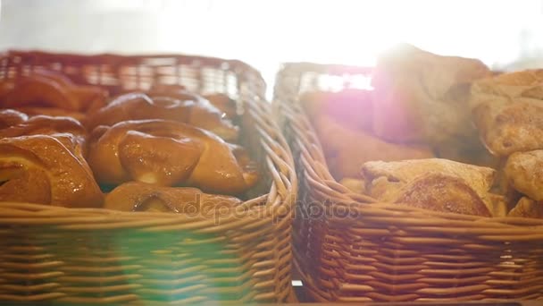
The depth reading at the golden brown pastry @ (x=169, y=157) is 51.0cm.
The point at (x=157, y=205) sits 48.3cm from the camera.
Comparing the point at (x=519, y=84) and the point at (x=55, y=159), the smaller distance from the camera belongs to the point at (x=55, y=159).
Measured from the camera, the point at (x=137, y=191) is 48.5cm away.
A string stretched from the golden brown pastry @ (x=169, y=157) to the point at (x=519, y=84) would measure 29.5cm.
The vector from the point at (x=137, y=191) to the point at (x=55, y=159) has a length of 6.1cm.
